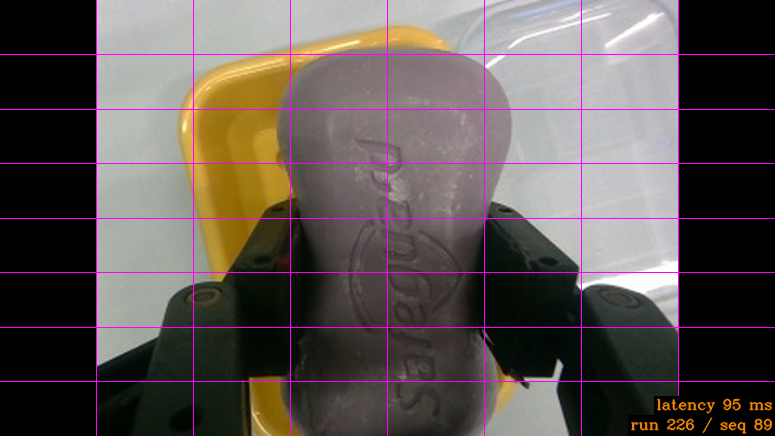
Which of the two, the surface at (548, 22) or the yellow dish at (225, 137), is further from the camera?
surface at (548, 22)
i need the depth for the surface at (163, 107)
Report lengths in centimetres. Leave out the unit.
15.1
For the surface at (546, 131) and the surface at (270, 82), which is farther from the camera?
surface at (546, 131)
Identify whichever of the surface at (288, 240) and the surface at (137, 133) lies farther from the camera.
surface at (137, 133)
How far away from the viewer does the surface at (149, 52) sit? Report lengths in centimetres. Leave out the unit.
14.9
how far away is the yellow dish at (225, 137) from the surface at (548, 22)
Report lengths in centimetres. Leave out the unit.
13.2
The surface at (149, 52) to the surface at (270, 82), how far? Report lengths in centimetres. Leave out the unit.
6.4
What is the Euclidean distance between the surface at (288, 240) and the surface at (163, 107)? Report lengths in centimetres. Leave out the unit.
11.1
